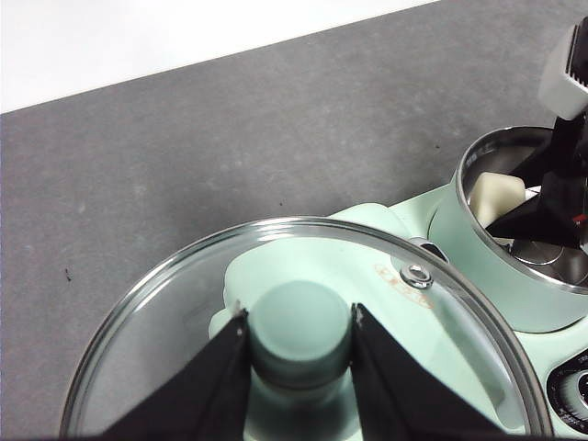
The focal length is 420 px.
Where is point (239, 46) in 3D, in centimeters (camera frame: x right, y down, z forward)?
(-9.2, -26.2, 62.9)

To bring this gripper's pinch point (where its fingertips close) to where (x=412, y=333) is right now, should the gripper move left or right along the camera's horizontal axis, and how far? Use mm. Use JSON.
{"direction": "right", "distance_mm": 42}

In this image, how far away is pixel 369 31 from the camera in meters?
0.68

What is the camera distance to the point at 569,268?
0.36m

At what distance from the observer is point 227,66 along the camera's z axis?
616 mm

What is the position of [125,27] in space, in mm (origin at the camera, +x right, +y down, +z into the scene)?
(-220, -244, 527)

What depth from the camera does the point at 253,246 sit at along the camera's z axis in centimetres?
17.8

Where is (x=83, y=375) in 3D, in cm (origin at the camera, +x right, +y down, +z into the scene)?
(-7.3, 5.2, 14.1)

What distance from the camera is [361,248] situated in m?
0.18

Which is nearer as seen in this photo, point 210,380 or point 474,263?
point 210,380

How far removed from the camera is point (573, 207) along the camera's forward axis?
0.29 meters

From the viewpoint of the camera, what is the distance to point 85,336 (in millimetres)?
386

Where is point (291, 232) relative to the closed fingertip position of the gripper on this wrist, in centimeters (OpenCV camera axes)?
(-0.5, -2.4, 6.0)

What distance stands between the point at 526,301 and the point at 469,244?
5.7 centimetres

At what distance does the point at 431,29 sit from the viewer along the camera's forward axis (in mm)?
686

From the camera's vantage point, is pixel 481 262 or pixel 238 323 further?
pixel 481 262

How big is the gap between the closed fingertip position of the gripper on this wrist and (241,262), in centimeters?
5.7

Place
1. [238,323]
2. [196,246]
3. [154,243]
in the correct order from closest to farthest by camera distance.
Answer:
[238,323], [196,246], [154,243]

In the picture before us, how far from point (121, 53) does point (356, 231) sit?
0.51 m

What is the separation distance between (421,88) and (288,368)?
580 millimetres

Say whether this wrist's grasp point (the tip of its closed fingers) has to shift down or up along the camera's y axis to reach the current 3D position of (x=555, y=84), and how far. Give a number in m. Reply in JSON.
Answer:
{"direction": "up", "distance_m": 0.113}

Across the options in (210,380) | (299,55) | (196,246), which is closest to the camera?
(210,380)

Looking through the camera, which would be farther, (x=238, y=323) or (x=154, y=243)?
(x=154, y=243)

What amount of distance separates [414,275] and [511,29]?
0.70 metres

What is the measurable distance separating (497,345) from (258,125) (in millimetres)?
453

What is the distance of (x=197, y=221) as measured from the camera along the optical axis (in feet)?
1.52
